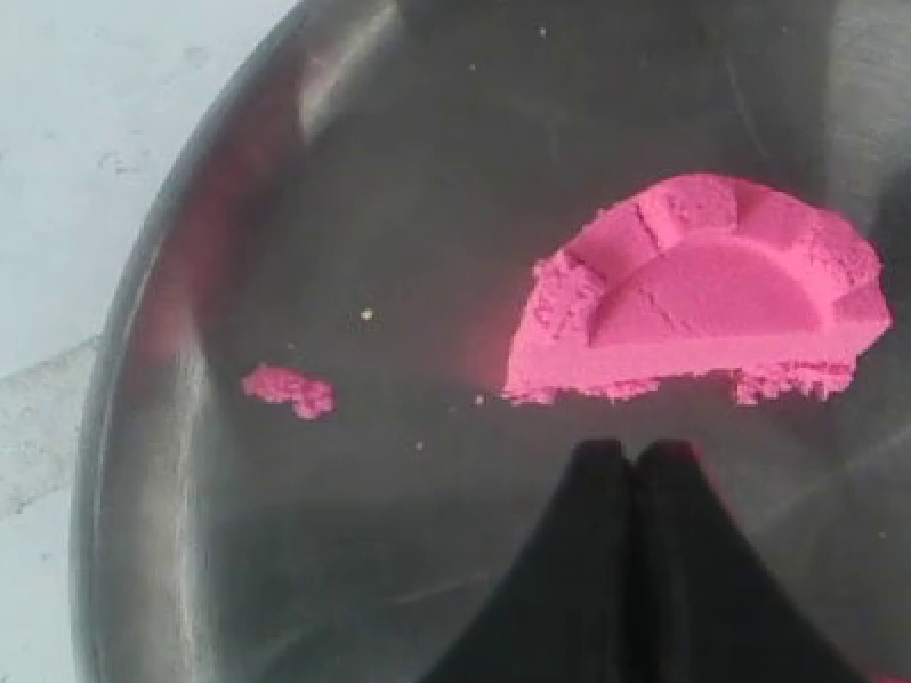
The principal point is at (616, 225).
### Please state where the pink dough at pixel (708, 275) is relative to the camera as three numbers (x, y, z) in centimeters, using axes x right, y down, z forward.
1.6, 0.9, 19.4

